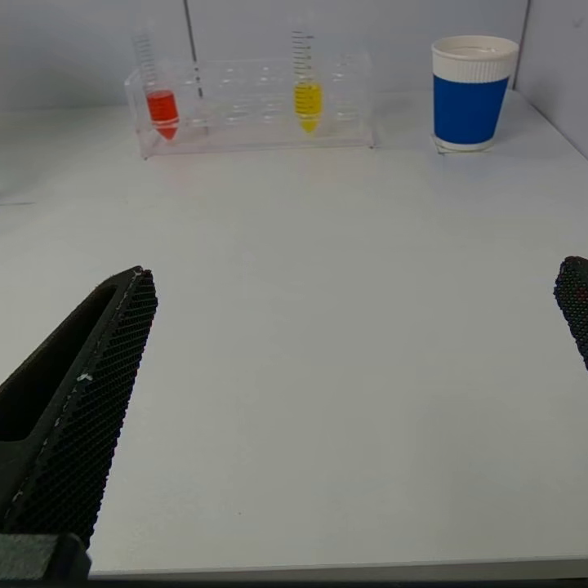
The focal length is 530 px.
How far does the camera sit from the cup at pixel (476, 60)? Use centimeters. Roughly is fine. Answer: 46 cm
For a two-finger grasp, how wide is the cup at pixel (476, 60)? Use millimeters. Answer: 63 mm
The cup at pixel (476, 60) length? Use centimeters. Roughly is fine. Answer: 11 cm
